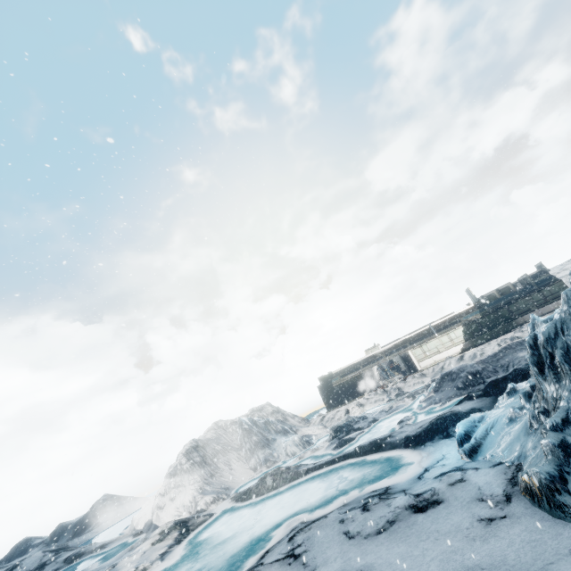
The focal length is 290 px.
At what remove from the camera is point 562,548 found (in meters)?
5.27

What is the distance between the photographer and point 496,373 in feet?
64.0

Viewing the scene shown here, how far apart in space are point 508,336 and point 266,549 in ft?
109

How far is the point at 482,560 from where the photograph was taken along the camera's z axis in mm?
5809

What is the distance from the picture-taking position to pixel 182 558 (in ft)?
48.0

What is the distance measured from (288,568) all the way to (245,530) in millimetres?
7486

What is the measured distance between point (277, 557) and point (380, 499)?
4.00 meters

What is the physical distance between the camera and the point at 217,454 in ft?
95.6

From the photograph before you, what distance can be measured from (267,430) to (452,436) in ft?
79.9

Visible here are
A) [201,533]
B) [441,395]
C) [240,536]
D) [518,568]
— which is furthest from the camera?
[441,395]

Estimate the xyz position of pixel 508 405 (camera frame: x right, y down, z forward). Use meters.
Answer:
(8.75, 4.72, 11.22)

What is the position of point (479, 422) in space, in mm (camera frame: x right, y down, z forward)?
(7870, 5554, 11578)

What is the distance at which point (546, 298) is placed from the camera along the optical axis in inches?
1275

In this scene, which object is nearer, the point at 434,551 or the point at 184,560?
the point at 434,551

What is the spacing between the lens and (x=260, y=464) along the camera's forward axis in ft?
90.7

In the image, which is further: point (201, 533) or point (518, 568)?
point (201, 533)

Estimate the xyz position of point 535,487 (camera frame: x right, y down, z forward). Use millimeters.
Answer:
(5602, 4523, 6391)

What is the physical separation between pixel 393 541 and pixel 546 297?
1449 inches

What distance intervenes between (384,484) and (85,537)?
4391 cm

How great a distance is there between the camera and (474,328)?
34938 mm

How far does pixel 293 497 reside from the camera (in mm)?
16406

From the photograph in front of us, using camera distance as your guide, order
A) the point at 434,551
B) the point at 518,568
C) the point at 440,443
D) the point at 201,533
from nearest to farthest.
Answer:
the point at 518,568
the point at 434,551
the point at 440,443
the point at 201,533
